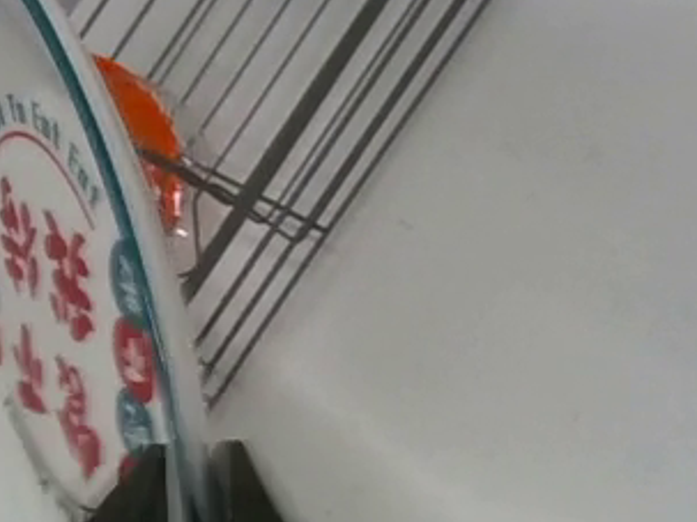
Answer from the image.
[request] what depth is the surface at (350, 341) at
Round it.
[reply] Roughly 48 cm.
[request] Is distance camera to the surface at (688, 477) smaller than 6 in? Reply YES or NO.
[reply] NO
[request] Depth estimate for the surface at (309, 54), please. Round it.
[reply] It's roughly 58 cm from the lens.
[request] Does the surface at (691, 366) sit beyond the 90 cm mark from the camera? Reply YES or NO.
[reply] NO
